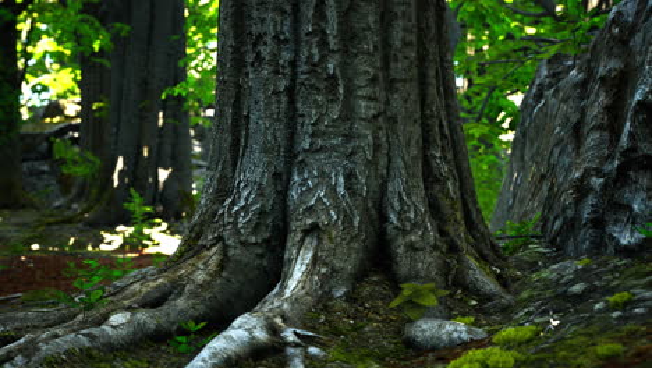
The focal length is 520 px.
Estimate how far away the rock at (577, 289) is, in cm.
345.1
